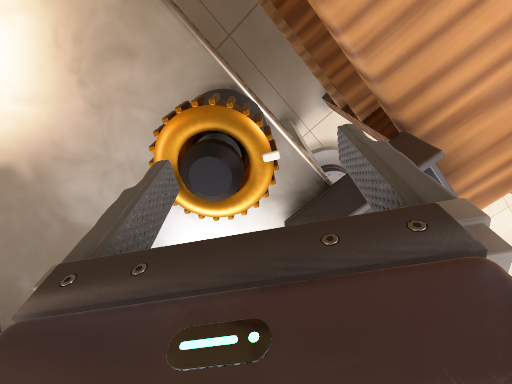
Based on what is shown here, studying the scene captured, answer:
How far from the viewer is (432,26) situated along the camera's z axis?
307mm

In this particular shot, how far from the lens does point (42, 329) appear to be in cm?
6.1

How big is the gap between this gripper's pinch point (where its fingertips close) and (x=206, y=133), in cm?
9.8

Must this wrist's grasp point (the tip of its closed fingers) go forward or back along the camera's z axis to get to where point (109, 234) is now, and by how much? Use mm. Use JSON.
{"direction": "back", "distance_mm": 70}

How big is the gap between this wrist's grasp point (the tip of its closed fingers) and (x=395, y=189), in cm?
10.1

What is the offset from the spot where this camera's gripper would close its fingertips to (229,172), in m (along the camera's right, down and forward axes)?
(-0.020, 0.006, 0.043)

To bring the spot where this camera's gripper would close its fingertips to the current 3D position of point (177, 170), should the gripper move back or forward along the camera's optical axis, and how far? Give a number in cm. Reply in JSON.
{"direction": "forward", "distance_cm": 6.6}

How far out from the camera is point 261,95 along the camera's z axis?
45.18 inches

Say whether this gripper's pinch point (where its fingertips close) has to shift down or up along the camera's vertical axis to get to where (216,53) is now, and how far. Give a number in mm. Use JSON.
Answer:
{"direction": "up", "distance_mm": 136}

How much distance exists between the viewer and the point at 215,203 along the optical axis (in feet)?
0.866

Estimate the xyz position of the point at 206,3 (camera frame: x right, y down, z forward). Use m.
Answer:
(-0.180, -0.685, 1.003)

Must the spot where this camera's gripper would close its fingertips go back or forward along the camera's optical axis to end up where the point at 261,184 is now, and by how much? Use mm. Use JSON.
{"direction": "forward", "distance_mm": 70}

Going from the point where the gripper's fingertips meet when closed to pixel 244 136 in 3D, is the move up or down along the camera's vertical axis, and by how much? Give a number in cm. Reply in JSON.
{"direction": "up", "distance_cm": 2.5}

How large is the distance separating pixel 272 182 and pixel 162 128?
0.361 ft

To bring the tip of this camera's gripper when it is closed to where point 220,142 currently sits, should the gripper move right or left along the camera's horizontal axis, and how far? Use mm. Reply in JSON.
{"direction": "left", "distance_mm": 28}

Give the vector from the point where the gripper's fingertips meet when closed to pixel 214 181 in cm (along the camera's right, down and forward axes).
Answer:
(-3.3, 1.3, 4.6)

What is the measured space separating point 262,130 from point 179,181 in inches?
3.50

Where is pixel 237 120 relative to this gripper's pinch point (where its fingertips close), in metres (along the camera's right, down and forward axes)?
(-0.014, -0.037, 0.044)

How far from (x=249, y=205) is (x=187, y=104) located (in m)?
0.109

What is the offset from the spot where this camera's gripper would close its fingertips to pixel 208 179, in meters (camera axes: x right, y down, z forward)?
(-0.038, 0.011, 0.045)
